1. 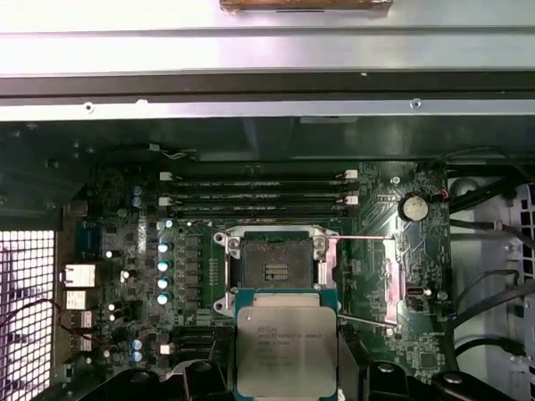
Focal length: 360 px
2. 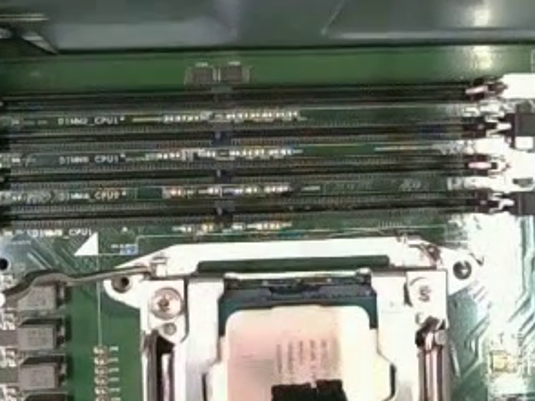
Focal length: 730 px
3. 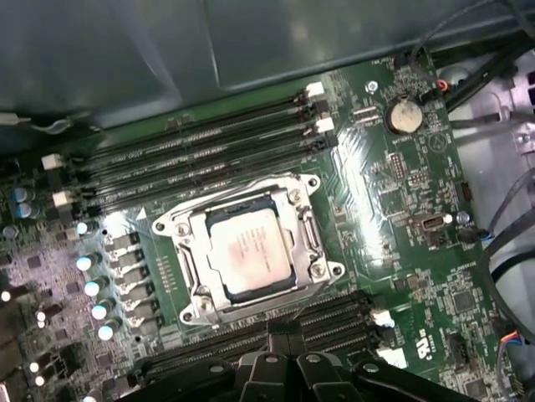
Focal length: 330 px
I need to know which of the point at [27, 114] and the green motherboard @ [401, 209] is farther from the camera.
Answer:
green motherboard @ [401, 209]
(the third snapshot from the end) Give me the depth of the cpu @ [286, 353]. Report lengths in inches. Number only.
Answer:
5.9
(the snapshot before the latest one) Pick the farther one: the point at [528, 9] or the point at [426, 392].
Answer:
point at [426, 392]
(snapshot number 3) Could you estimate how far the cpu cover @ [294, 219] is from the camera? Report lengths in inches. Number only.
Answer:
7.7
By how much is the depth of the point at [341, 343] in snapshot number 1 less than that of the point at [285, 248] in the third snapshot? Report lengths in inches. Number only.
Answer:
2.1
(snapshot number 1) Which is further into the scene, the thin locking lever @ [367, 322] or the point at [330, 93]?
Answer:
thin locking lever @ [367, 322]
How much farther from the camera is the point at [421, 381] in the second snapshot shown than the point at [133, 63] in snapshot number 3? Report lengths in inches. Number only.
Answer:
2.6
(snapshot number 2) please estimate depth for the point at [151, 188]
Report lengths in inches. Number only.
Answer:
7.8
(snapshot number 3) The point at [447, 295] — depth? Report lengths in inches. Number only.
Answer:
8.3
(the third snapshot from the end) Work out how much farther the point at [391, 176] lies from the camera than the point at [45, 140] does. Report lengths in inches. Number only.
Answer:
3.8
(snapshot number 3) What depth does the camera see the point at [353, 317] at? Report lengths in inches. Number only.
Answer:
7.9
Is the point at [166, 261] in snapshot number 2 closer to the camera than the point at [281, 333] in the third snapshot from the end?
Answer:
no
